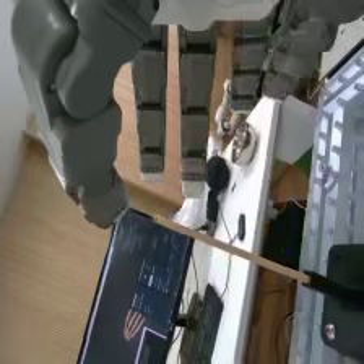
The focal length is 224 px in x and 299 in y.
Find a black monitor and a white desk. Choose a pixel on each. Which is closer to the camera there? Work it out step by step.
Black monitor: at (135, 276), depth ~ 87.6 cm
White desk: at (257, 146), depth ~ 70.6 cm
Compare the depths: 70.6 < 87.6
Closer to the camera: white desk
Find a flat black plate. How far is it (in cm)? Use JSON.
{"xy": [347, 260], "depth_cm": 20.4}
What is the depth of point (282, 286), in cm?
156.8
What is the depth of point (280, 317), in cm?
149.3
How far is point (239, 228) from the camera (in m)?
0.65
